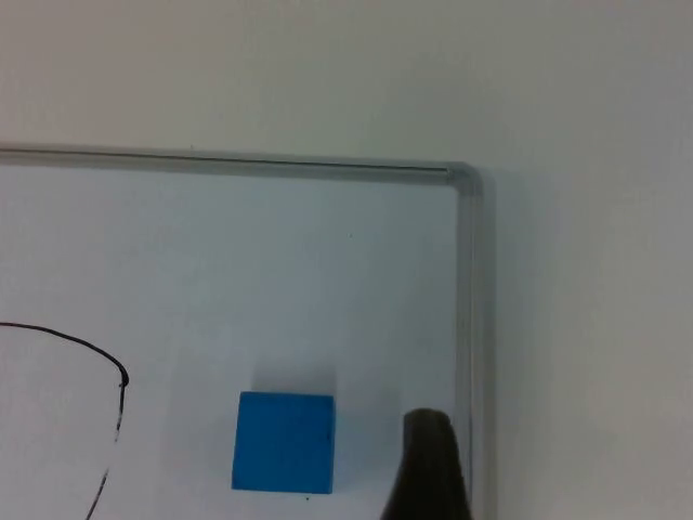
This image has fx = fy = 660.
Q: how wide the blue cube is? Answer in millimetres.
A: About 50 millimeters across.
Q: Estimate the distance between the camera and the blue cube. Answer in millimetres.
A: Estimated at 344 millimeters.
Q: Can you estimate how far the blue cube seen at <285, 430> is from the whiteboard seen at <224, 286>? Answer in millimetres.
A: Approximately 118 millimeters.
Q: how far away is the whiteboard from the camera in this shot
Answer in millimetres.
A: I'd say 424 millimeters.
